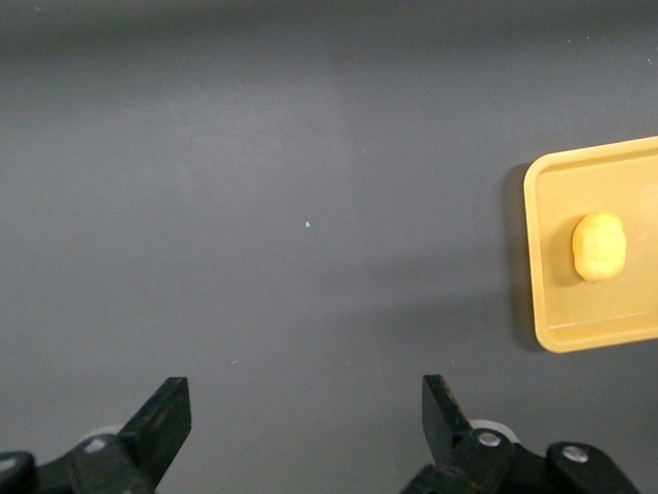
camera depth of the point at column 249, row 188:
52 centimetres
the point at column 290, row 72 depth:
50 centimetres
estimated 3D distance, the point at column 321, row 61 to the point at column 340, row 222:
21 centimetres
the point at column 340, row 222 distance to camera:
53 centimetres
real distance the point at column 290, row 72 to the point at column 445, row 375:
46 centimetres
